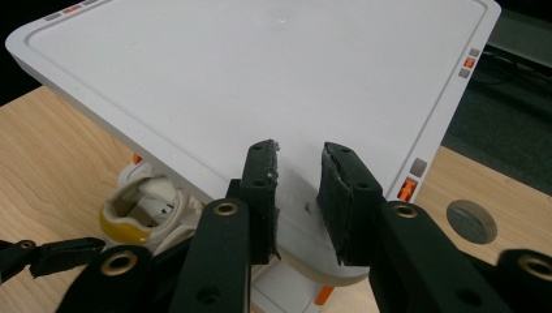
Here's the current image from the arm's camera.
- Determine whether the spot at pixel (529, 93) is positioned at a distance of less than 0.6 m from the camera.
(A) No (B) Yes
- A
- Is the round plug seen at (471, 221) less than 0.2 m from the camera?
(A) Yes (B) No
- B
- Check whether the distance from the camera to the spot at pixel (447, 121) is below 0.08 m.
(A) No (B) Yes
- A
- Say the depth of the spot at pixel (471, 115).
(A) 2.463 m (B) 0.689 m (C) 1.303 m
- C
- Farther one, the spot at pixel (392, 93) or the spot at pixel (362, 264)?
(A) the spot at pixel (392, 93) (B) the spot at pixel (362, 264)
- A
- Tell me how far into the scene the spot at pixel (333, 73) sits, measured from the camera.
(A) 0.163 m (B) 0.271 m (C) 0.452 m
- A
- what is distance of the spot at pixel (259, 132) to the camera
(A) 0.125 m (B) 0.033 m (C) 0.064 m
- A
